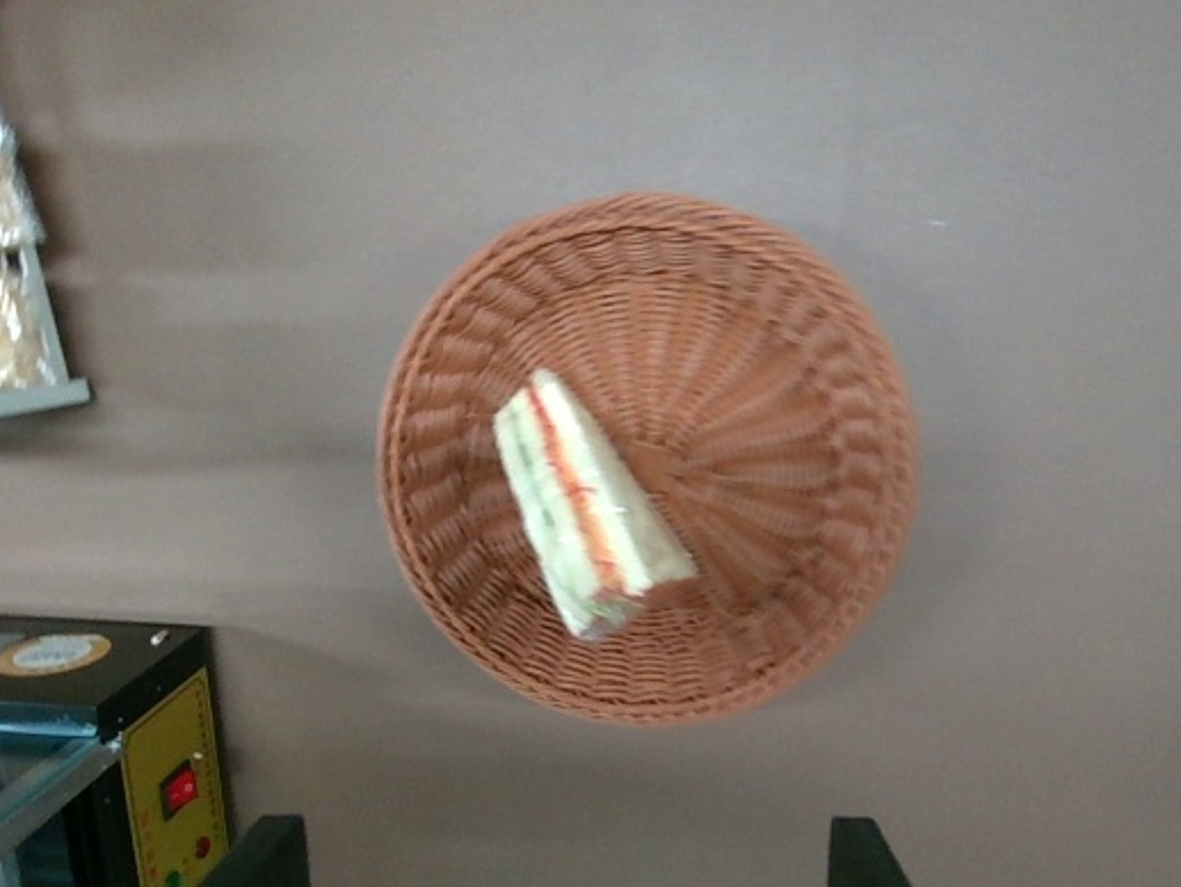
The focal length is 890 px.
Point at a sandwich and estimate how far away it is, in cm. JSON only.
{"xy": [588, 508], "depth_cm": 44.6}
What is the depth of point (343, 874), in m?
0.634
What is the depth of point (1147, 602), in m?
0.546
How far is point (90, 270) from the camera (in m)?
0.522
